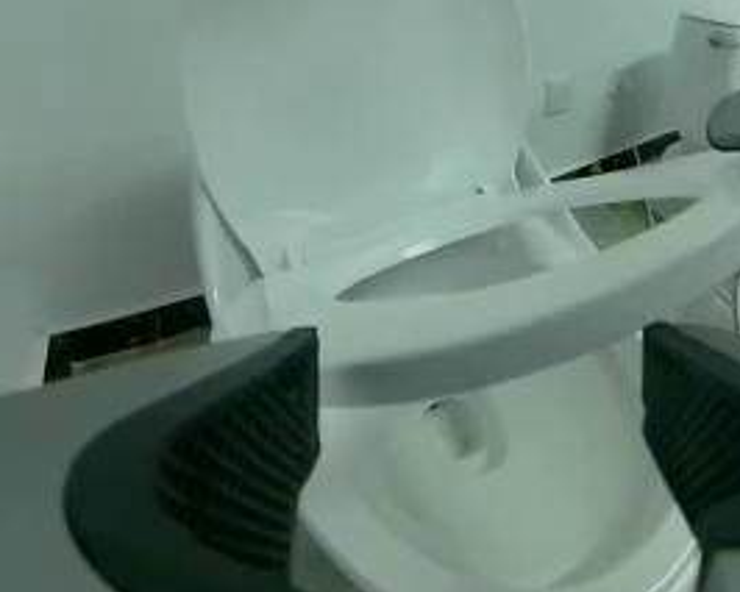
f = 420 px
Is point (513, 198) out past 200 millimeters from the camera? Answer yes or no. yes
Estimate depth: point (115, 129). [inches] 24.7 inches
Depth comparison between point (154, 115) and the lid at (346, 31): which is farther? point (154, 115)
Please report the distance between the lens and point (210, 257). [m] 0.409 meters
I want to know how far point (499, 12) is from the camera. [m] 0.366 meters
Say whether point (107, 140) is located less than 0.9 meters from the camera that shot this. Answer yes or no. yes
